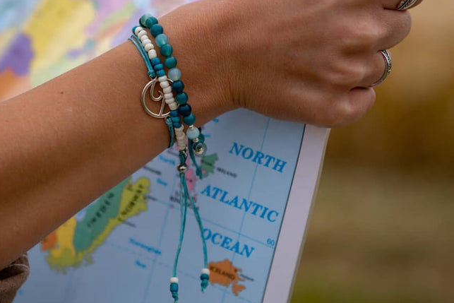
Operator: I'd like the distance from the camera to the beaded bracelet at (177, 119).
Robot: 0.410 m.
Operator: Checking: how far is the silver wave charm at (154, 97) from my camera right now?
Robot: 0.407 m.
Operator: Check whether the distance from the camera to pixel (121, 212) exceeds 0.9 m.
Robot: No.
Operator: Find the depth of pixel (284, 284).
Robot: 0.437 m.
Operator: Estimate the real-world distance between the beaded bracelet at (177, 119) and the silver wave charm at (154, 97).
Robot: 0.015 m.
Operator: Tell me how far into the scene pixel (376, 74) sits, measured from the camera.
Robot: 0.420 m.
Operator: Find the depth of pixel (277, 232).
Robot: 0.440 m.
